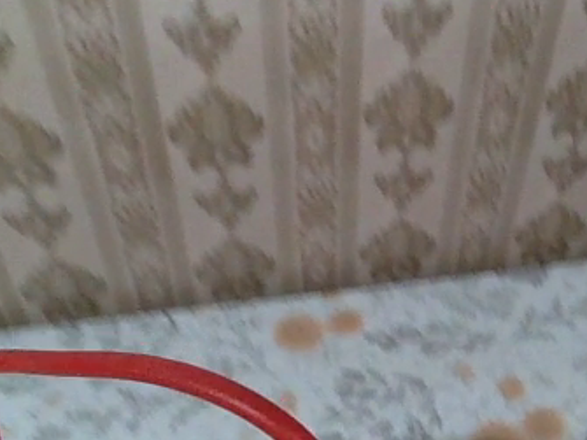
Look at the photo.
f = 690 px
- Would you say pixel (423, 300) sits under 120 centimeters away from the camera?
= Yes.
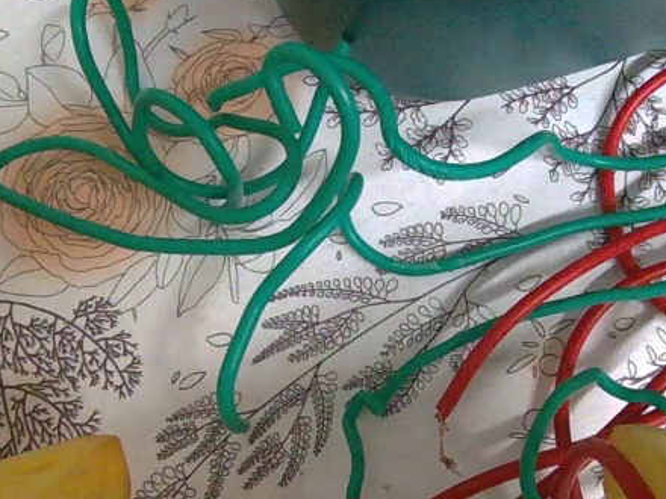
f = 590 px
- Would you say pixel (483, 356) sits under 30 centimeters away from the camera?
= Yes.
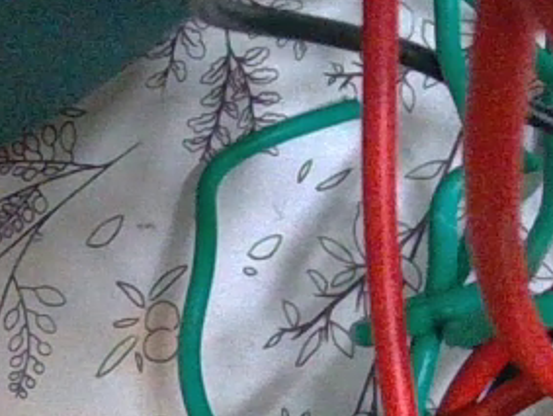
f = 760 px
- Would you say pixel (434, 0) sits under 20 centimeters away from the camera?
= Yes.
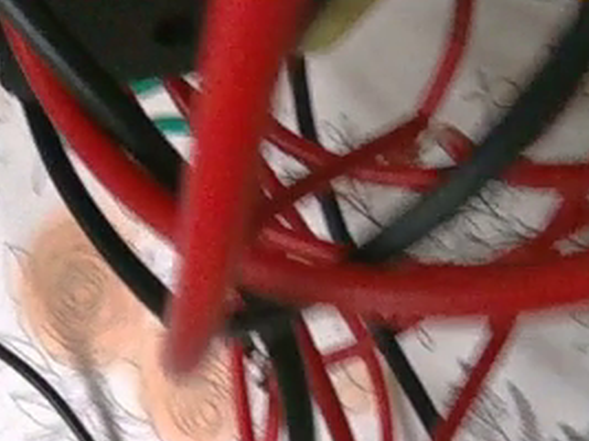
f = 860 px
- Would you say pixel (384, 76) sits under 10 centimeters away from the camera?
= No.
